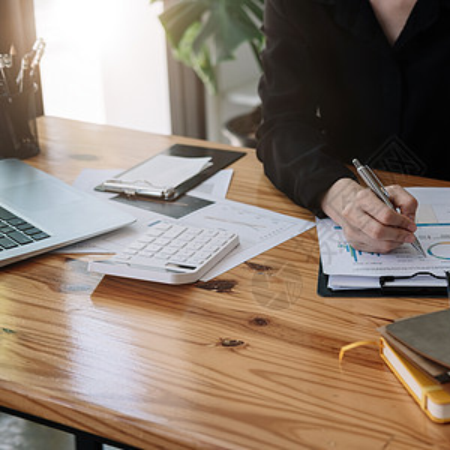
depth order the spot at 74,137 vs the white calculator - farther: The spot at 74,137
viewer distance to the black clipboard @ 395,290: 1.28 m
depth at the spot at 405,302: 1.26 m
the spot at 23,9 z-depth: 1.92 m
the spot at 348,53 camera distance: 1.75 m
